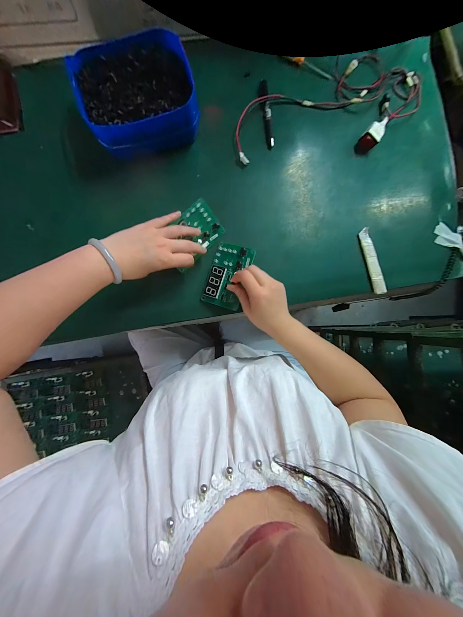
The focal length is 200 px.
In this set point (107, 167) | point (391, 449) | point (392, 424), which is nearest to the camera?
point (391, 449)

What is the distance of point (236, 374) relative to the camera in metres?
0.293

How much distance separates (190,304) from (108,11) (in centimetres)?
54.9

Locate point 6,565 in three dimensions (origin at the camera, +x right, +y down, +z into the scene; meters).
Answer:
(-0.136, 0.155, 0.123)

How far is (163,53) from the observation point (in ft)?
1.185

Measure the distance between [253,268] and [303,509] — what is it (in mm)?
285

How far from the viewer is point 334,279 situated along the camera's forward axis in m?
0.408

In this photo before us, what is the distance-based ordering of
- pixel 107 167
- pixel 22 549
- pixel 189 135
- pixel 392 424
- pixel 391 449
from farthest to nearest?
pixel 107 167 > pixel 189 135 > pixel 392 424 > pixel 391 449 > pixel 22 549

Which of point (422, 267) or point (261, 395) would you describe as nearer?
point (261, 395)

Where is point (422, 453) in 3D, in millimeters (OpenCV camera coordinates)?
(182, 138, 194)

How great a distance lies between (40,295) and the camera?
0.234 meters

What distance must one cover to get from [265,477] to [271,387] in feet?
0.322

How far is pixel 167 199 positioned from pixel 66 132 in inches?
8.60

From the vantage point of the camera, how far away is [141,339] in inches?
22.52

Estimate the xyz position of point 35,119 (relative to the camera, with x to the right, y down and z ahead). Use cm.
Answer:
(-38.2, -36.8, 39.6)

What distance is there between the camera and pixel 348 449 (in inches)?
8.27

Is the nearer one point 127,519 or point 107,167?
point 127,519

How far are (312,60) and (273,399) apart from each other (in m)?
0.673

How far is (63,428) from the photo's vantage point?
2.612 ft

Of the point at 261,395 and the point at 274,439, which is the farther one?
the point at 261,395

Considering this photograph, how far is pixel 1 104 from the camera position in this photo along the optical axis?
377 millimetres

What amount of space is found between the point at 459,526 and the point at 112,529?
0.254 meters

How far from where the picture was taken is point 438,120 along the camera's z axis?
0.438m
